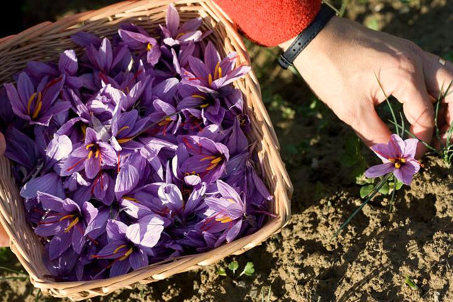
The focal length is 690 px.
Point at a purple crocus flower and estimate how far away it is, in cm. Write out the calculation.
Position in the image: (131, 243)
Endpoints: (110, 267), (160, 218)
Size in the image = √((160 − 110)² + (267 − 218)²) = 70 px
Real size ≈ 4.9 cm
Depth = focal length × real size / size in the image = 690 × 4.9 / 70 = 48.3 cm
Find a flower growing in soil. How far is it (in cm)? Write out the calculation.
Position in the image: (396, 159)
Endpoints: (365, 172), (416, 150)
Size in the image = √((416 − 365)² + (172 − 150)²) = 56 px
Real size ≈ 4.0 cm
Depth = focal length × real size / size in the image = 690 × 4.0 / 56 = 49.3 cm
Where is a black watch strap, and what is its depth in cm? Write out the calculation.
Position in the image: (306, 36)
Endpoints: (280, 65), (331, 7)
Size in the image = √((331 − 280)² + (65 − 7)²) = 77 px
Real size ≈ 5.9 cm
Depth = focal length × real size / size in the image = 690 × 5.9 / 77 = 52.9 cm
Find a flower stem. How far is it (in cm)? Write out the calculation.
Position in the image: (365, 202)
Endpoints: (333, 236), (391, 172)
Size in the image = √((391 − 333)² + (236 − 172)²) = 86 px
Real size ≈ 6.5 cm
Depth = focal length × real size / size in the image = 690 × 6.5 / 86 = 52.2 cm
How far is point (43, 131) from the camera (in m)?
0.519
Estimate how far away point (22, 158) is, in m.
0.511
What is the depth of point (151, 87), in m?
0.538
